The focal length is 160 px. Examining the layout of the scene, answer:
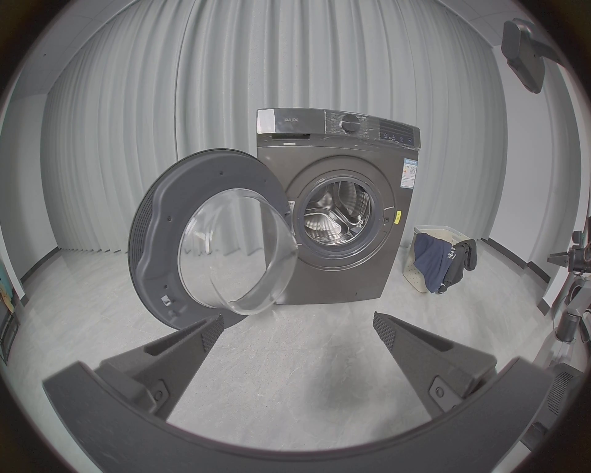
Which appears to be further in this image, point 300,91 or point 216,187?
point 300,91

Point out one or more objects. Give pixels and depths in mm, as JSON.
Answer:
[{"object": "open door", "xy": [209, 241], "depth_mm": 268}]

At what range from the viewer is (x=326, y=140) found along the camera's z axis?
45.5cm

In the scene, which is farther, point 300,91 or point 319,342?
point 300,91

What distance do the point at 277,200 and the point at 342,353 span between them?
0.63m

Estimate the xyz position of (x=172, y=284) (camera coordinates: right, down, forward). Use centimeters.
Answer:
(-22.6, 8.9, 24.5)

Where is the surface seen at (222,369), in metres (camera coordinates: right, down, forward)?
(-0.278, 0.511, 0.468)

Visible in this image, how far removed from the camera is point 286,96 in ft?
2.58

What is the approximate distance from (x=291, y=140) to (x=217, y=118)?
75.8 cm

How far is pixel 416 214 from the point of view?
1.13 m

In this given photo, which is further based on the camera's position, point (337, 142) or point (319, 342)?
point (319, 342)

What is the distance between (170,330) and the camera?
0.58 m

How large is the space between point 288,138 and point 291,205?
0.741ft

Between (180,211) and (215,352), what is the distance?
24.20 inches

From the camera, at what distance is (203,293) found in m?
0.28

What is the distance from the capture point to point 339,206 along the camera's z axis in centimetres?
84.5

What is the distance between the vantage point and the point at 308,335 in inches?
24.74

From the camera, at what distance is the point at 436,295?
2.506 feet
